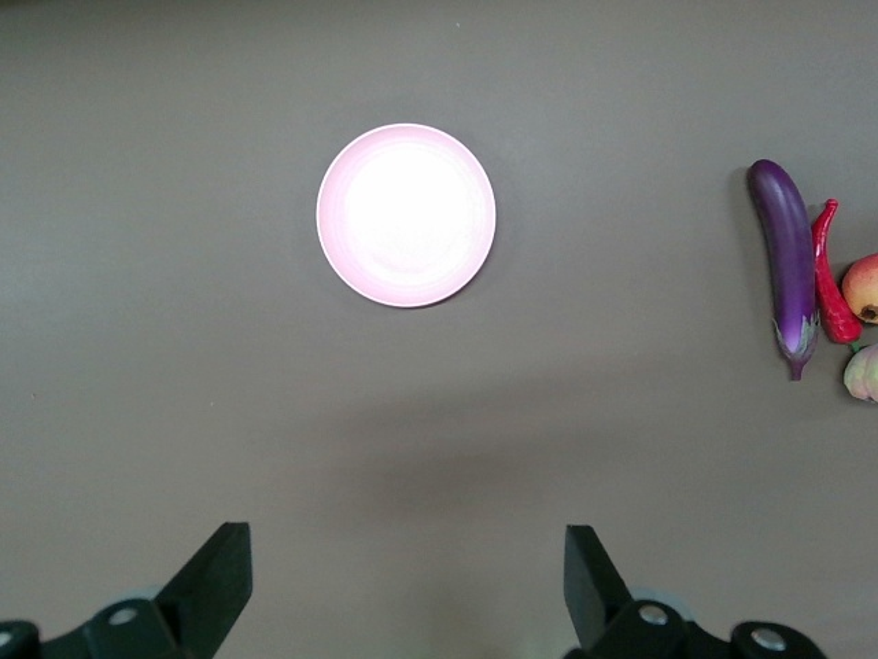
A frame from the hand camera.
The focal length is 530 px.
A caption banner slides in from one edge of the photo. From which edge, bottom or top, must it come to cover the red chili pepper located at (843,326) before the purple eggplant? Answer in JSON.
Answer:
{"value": "bottom"}
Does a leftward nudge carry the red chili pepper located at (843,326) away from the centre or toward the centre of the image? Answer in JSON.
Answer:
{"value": "toward the centre"}
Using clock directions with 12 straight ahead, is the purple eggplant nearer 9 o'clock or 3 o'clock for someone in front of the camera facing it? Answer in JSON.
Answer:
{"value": "9 o'clock"}
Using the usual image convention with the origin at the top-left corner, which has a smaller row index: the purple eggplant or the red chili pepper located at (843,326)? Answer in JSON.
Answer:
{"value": "the purple eggplant"}
